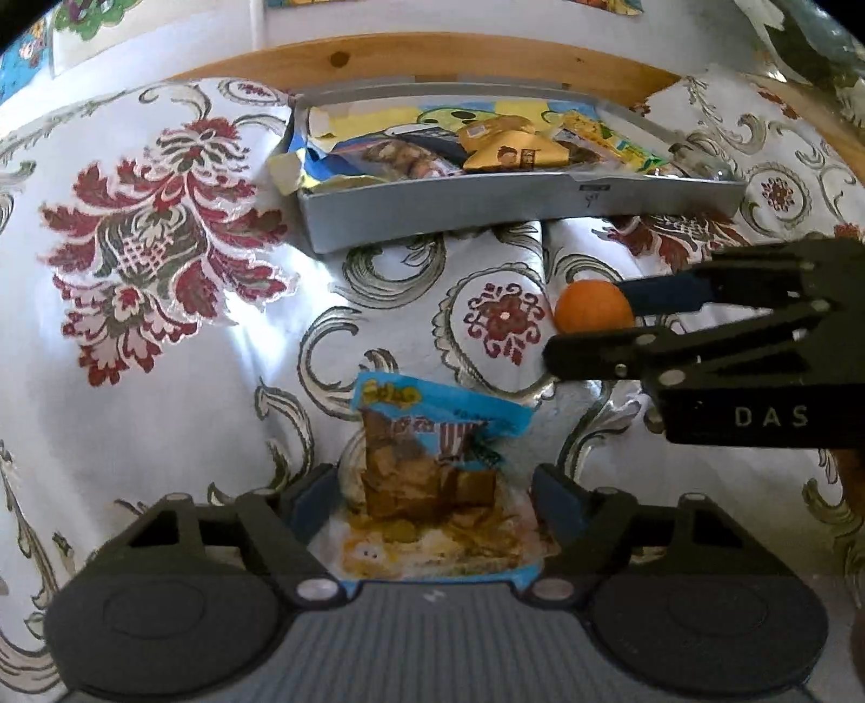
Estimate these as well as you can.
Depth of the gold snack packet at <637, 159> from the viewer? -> around 229 millimetres
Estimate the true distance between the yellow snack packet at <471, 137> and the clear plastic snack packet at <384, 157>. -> around 70 millimetres
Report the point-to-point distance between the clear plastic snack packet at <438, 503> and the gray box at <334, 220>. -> around 145 millimetres
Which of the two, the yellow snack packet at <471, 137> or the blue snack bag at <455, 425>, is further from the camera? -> the yellow snack packet
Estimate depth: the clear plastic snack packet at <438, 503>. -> around 134 millimetres
